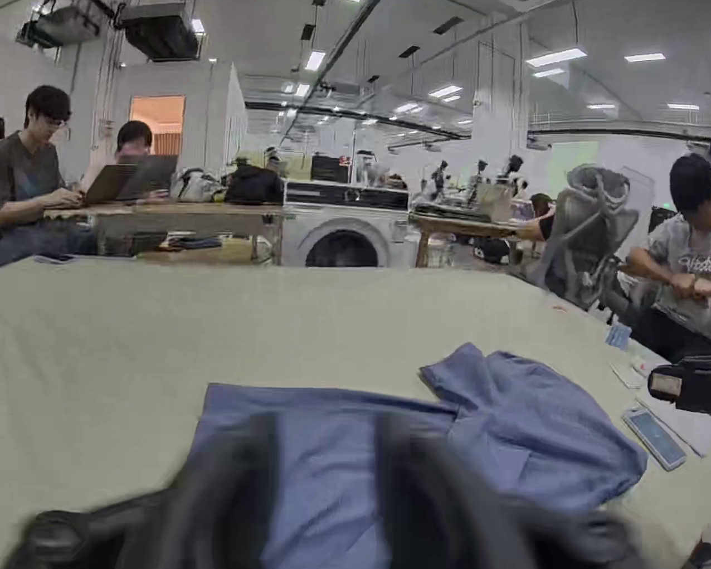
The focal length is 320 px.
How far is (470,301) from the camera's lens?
913mm

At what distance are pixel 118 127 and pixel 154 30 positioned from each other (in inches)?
81.68

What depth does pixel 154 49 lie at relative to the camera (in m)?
3.639

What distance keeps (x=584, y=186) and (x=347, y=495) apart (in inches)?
60.52

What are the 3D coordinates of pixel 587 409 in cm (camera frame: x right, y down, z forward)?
(39.6, 21.0, 42.2)

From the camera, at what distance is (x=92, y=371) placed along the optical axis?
0.352 metres

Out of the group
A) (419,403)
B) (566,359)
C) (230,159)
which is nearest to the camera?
(419,403)

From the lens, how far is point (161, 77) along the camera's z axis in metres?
4.312

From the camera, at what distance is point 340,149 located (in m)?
7.808

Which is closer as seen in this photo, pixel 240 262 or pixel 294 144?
pixel 240 262

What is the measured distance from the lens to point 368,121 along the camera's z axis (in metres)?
7.693

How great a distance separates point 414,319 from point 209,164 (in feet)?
19.194

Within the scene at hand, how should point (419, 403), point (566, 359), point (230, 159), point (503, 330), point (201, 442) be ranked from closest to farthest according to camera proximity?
point (201, 442), point (419, 403), point (566, 359), point (503, 330), point (230, 159)

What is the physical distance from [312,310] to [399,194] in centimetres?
90.9

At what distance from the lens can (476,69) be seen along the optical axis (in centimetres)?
576.3

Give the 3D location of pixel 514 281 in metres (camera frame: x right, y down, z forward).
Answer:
(0.649, -0.008, 1.205)

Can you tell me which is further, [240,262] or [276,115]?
[276,115]

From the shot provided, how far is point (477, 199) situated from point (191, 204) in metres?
1.496

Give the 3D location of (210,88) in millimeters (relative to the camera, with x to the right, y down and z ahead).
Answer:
(-2627, -3680, 4770)

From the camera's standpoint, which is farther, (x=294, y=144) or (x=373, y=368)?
(x=294, y=144)

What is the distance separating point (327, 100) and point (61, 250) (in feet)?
26.729

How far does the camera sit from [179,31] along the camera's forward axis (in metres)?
3.355

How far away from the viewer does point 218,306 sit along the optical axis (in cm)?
66.9
